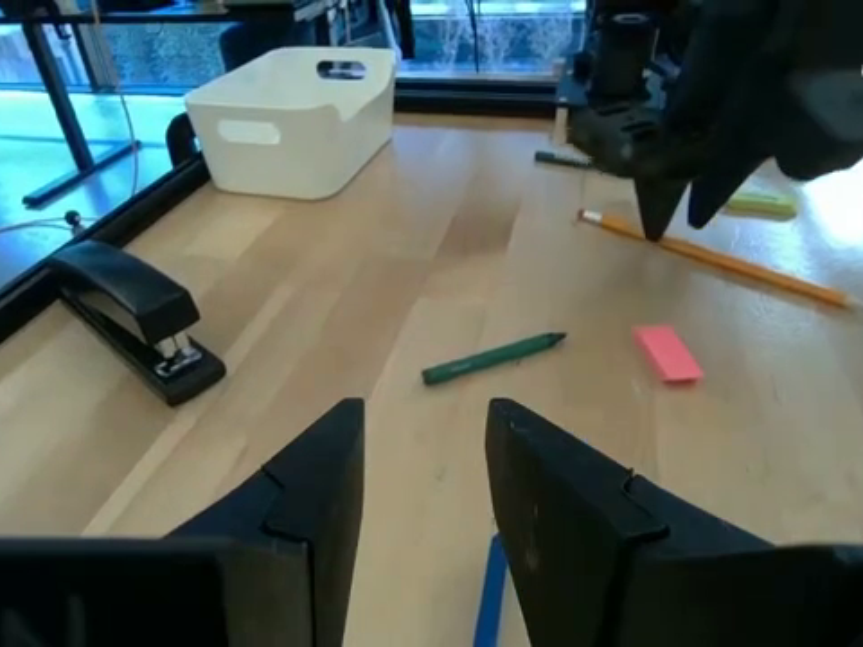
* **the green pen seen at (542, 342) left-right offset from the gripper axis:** right 0.081 m
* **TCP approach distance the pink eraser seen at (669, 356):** 0.192 m
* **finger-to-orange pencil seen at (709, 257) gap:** 0.357 m
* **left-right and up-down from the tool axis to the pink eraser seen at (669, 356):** right 0.146 m and down 0.064 m
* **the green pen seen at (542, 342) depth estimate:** 0.327 m
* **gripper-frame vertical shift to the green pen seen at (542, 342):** down 0.063 m
